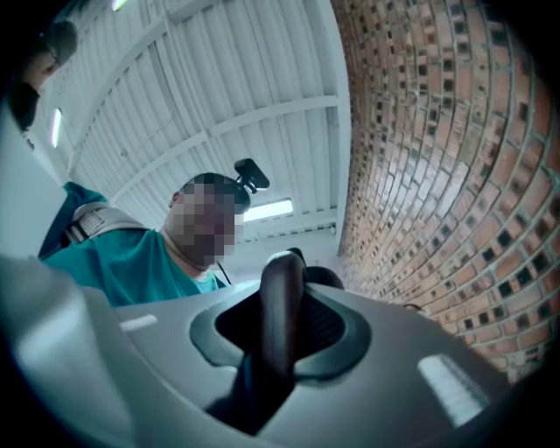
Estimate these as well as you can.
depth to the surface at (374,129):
62.6 centimetres
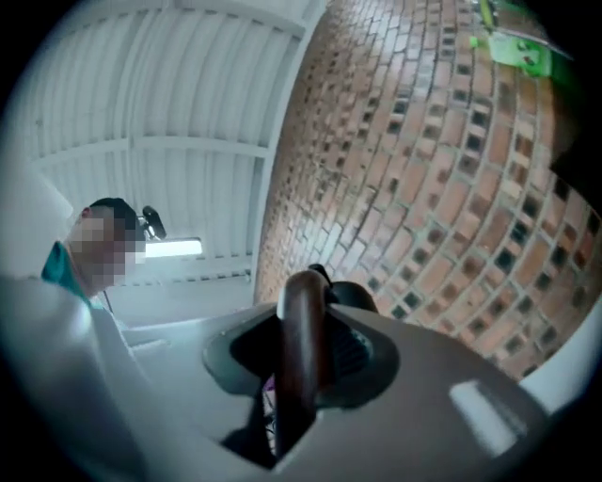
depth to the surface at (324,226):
65.1 centimetres
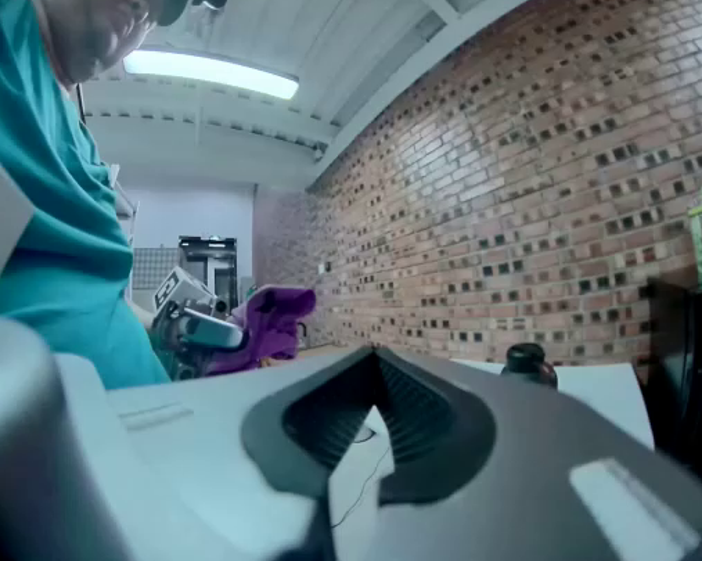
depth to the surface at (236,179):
210.2 centimetres
